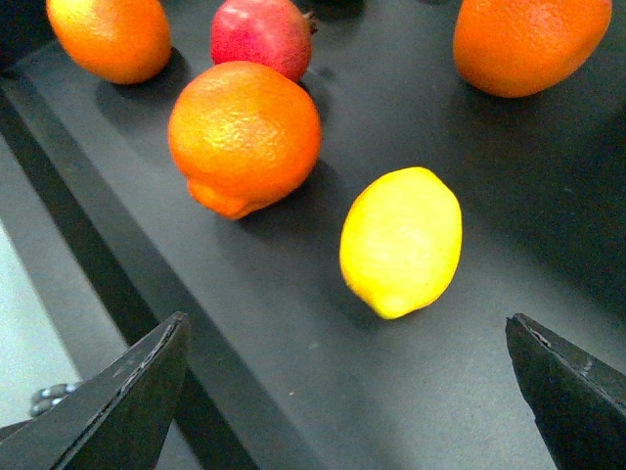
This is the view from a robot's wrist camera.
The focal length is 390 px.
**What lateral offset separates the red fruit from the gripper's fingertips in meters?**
0.047 m to the left

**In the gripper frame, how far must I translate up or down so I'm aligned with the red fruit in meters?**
0.057 m up

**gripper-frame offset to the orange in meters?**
0.046 m to the left; 0.011 m up; 0.140 m forward

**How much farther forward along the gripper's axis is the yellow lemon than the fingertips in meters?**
Approximately 0.090 m

